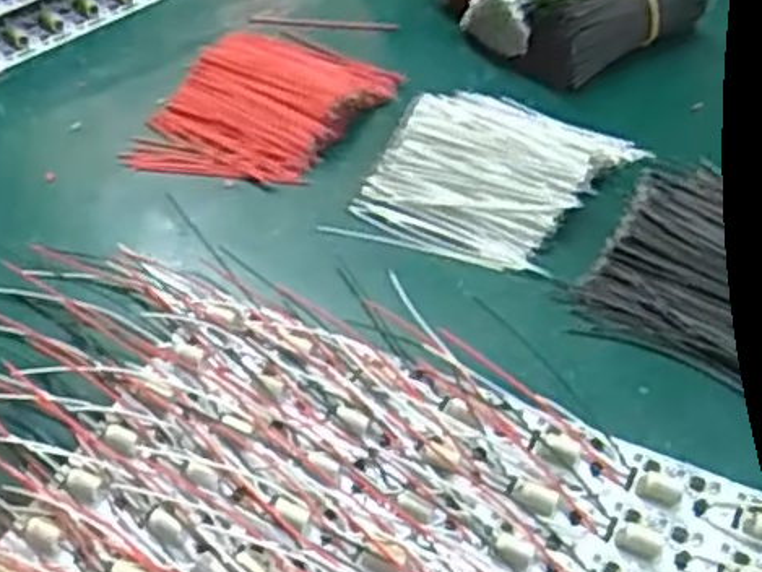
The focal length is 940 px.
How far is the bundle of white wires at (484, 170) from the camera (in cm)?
40.8
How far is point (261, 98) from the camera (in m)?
0.44
